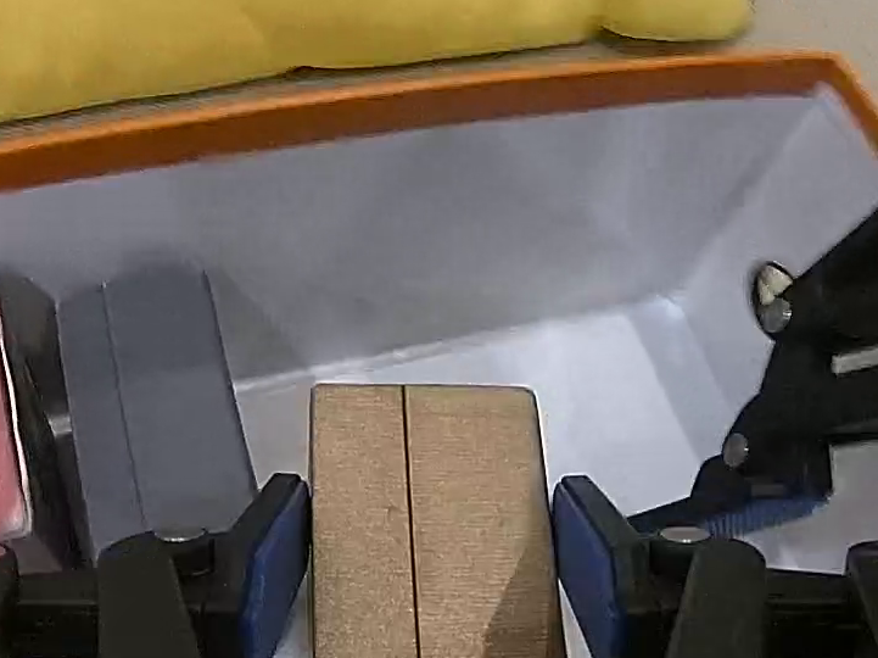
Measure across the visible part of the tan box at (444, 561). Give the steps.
Real size ~ 3.6 cm
Opposite edges: (311, 563), (551, 561)
Size in the image = sqrt((551 - 311)**2 + (563 - 561)**2) = 240 px
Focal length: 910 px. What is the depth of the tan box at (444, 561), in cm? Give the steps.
Depth = focal length * real size / size in the image = 910 * 3.6 / 240 = 13.7 cm
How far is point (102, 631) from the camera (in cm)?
7.9
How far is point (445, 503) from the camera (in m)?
0.134
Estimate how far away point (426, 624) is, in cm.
12.4
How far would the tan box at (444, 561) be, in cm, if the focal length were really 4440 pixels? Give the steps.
Depth = focal length * real size / size in the image = 4440 * 3.6 / 240 = 66.6 cm
